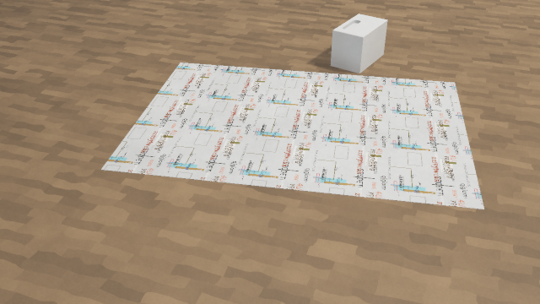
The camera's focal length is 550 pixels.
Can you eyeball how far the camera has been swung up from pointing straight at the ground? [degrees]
57
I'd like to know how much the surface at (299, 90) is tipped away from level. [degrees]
0
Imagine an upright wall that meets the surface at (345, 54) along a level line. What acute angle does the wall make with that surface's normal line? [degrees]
90
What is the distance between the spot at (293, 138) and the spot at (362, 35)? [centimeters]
16.2
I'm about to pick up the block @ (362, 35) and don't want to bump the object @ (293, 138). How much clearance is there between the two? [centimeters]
0.5
